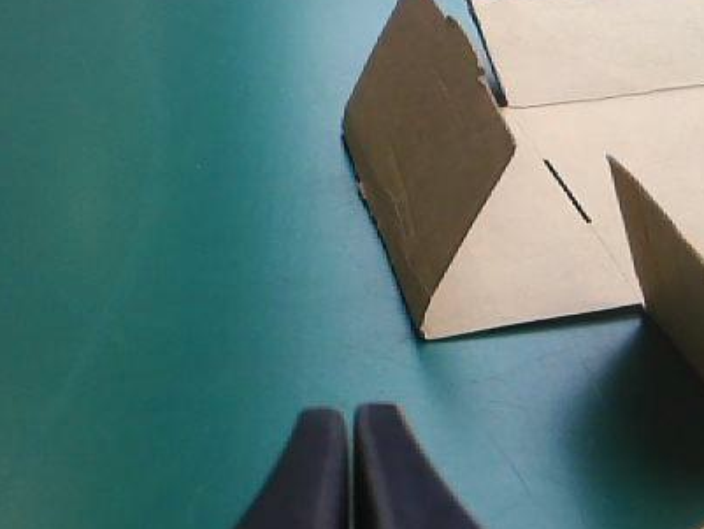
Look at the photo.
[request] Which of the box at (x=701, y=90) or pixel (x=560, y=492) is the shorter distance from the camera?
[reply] pixel (x=560, y=492)
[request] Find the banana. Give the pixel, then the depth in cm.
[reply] Not found.
